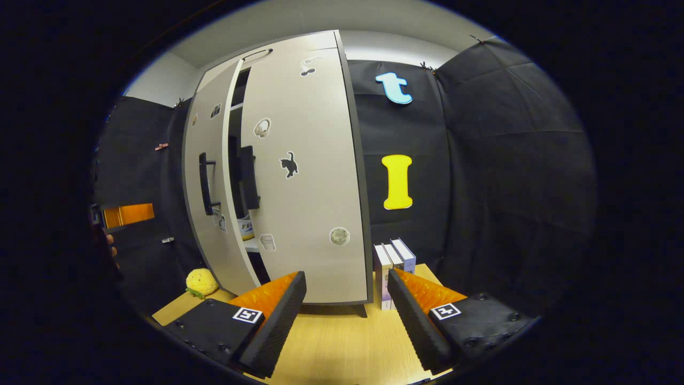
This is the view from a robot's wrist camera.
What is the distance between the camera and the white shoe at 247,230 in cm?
~44.7 cm.
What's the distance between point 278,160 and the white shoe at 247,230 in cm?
~28.1 cm.
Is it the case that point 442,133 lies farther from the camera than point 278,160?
Yep.
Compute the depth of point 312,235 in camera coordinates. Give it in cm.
~35.5 cm.
